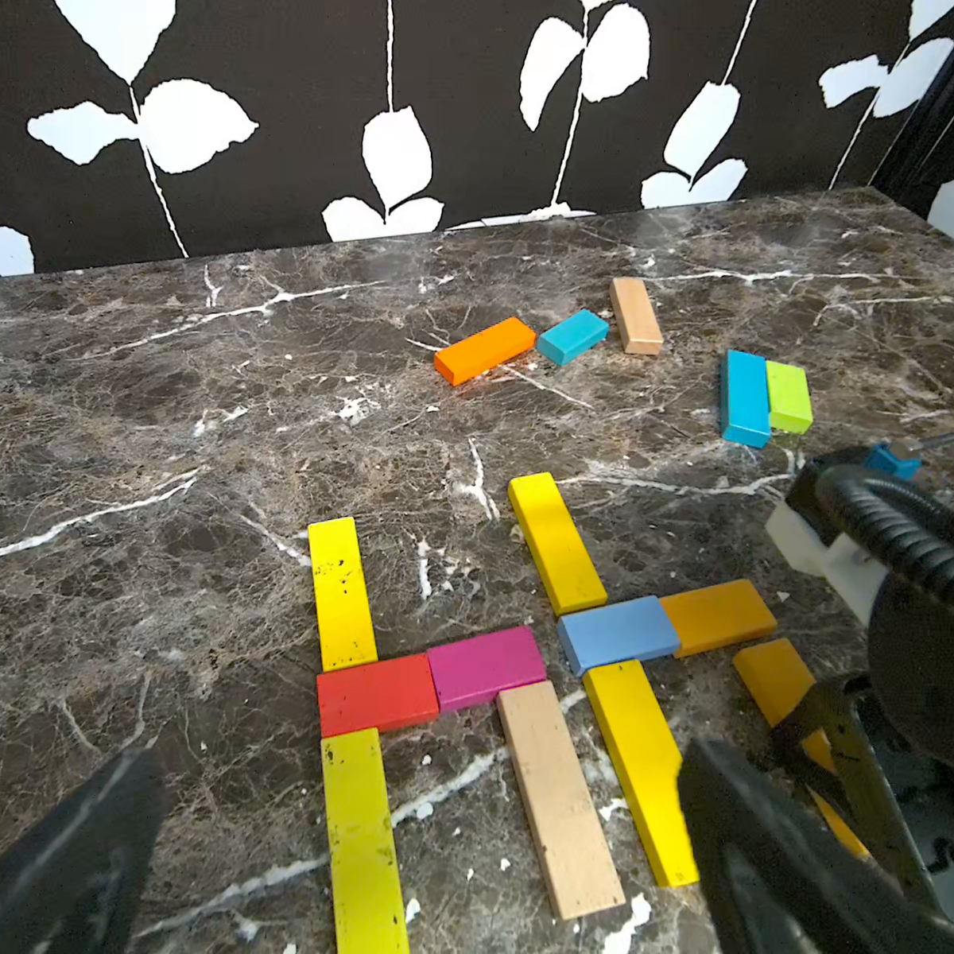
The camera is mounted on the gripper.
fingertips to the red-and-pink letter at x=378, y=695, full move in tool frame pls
left by 1.8 cm; down by 13.6 cm; forward by 13.3 cm
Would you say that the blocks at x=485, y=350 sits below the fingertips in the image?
no
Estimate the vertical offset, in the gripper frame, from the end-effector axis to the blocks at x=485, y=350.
down by 3.7 cm
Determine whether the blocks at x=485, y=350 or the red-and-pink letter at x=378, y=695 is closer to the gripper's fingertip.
the red-and-pink letter
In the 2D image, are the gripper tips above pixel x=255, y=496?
no
